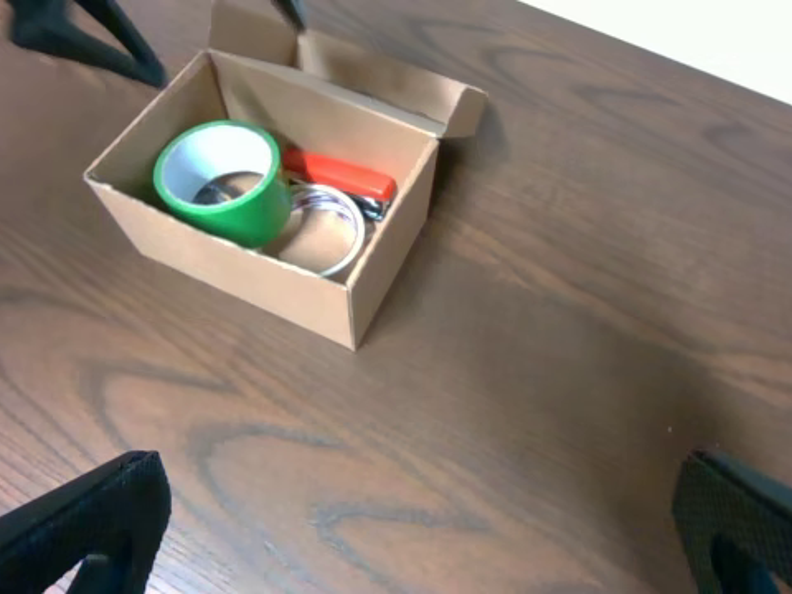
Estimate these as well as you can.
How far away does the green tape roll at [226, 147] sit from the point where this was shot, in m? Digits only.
0.402
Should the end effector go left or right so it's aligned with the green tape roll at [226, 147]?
left
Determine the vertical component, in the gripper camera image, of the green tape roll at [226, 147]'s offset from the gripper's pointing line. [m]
up 0.005
